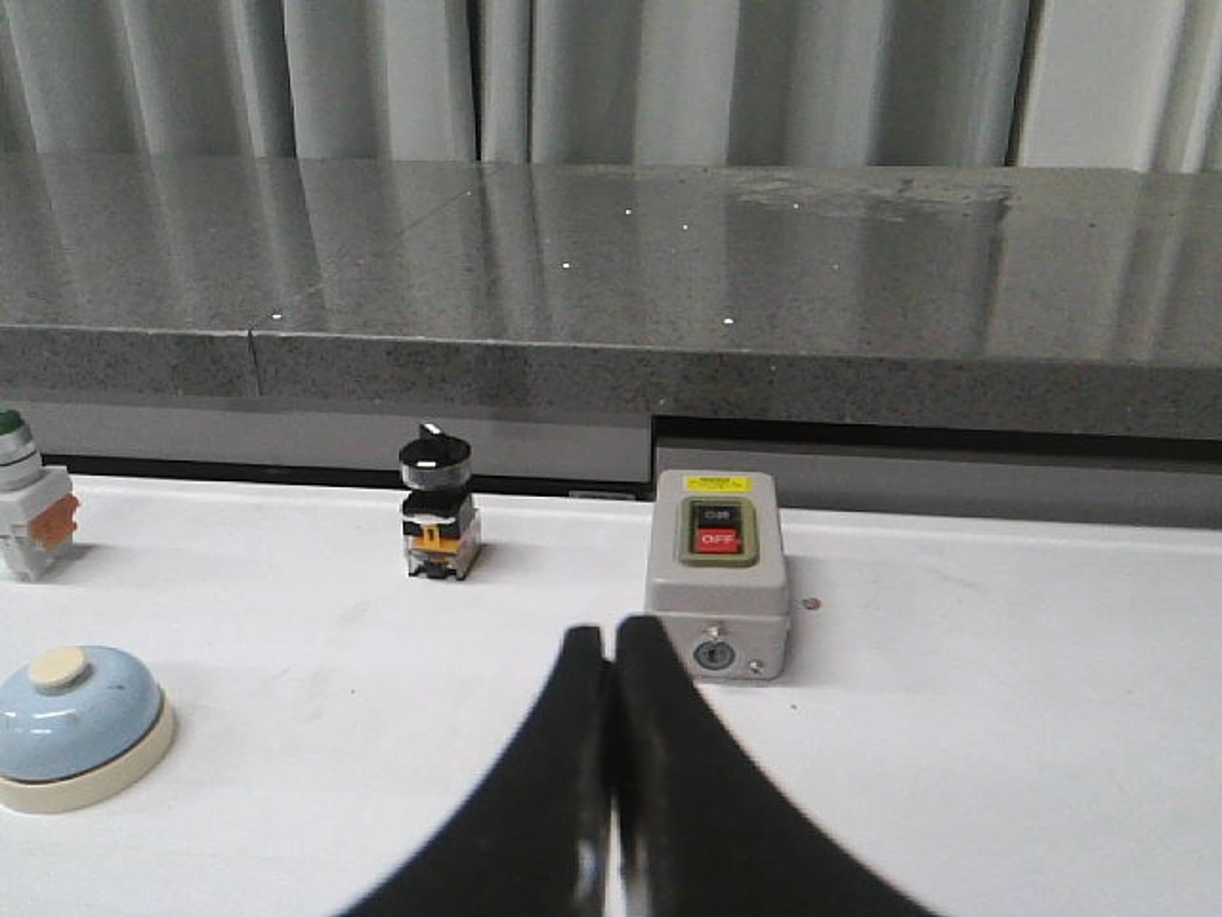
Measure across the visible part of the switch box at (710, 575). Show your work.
Actual size ≈ 5.6 cm
Edges: (648, 575), (785, 575)
Size in the image = 785 - 648 = 137 px
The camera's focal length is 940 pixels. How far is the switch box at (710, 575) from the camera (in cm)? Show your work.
Distance = focal length · actual size / size in the image = 940 · 5.6 / 137 = 38.4 cm
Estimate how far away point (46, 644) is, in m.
0.427
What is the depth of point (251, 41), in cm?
107.4
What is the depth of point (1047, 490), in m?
0.519
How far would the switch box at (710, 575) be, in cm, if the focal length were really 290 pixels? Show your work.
Distance = focal length · actual size / size in the image = 290 · 5.6 / 137 = 11.9 cm
